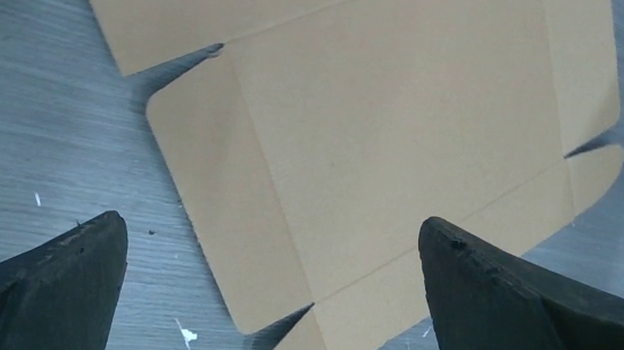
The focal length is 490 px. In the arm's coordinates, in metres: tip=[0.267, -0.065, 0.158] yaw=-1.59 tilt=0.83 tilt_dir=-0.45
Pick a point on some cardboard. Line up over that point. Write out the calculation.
Cardboard: pixel (401, 108)
Spot straight below the gripper: (170, 166)
Error right in the image ≈ 0.157 m
Error up in the image ≈ 0.030 m
Image right, in the arm's axes = (cos(yaw), sin(yaw)) = (cos(-1.59), sin(-1.59)) = (-0.019, -1.000)
Image up, in the arm's axes = (-sin(yaw), cos(yaw)) = (1.000, -0.019)
Move = error right × image right + error up × image up = 0.157 × (-0.019, -1.000) + 0.030 × (1.000, -0.019) = (0.027, -0.158) m
Goal = tip + move = (0.267, -0.065) + (0.027, -0.158) = (0.294, -0.223) m
Distance to move = √(0.027² + (-0.158)²) = 0.160 m
Lined up already (within 0.02 m)? 0.160 ≥ 0.02, so no
